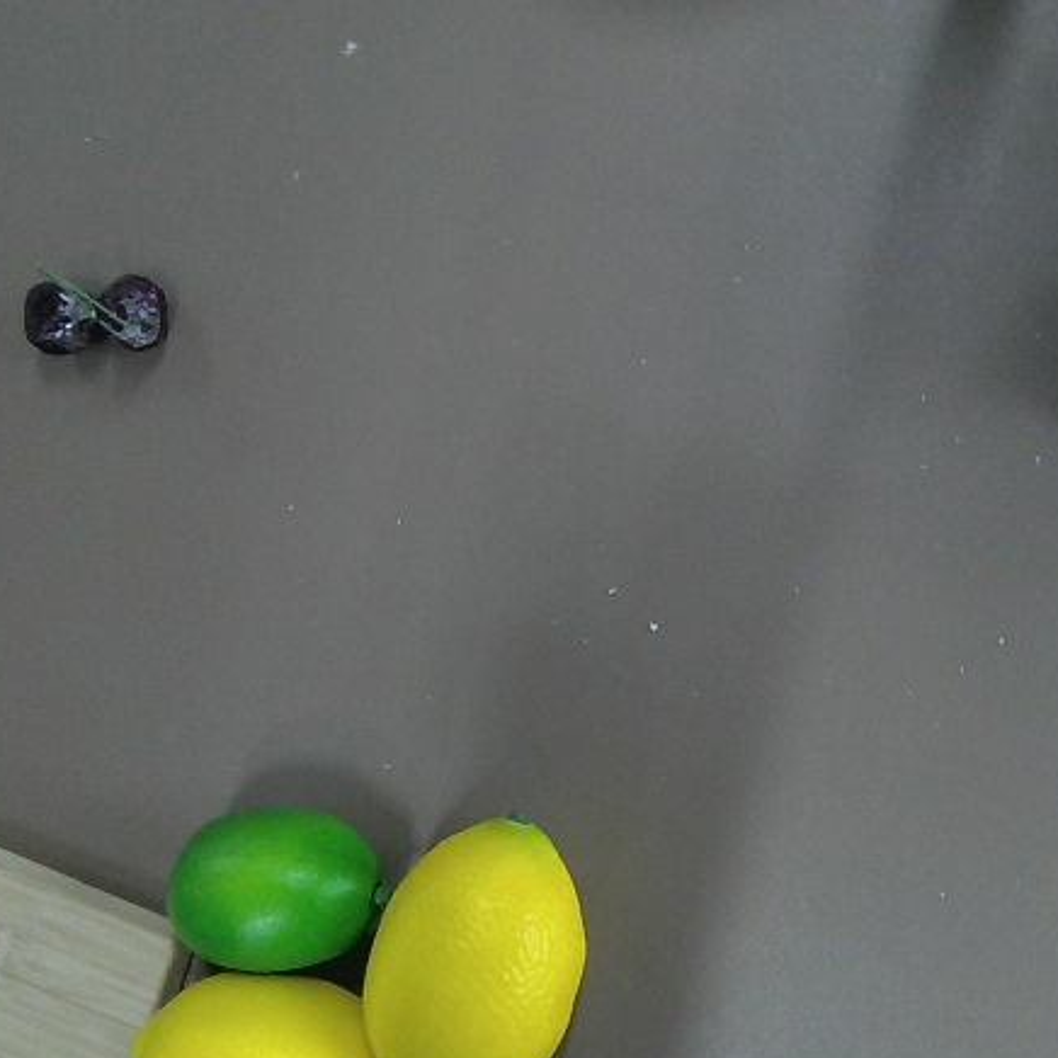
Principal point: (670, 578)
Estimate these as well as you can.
### Tell me the coordinates of the lime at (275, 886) in the camera's frame of reference, where the axes are x forward, y left, z up, in inches.
(14.1, 4.9, -3.9)

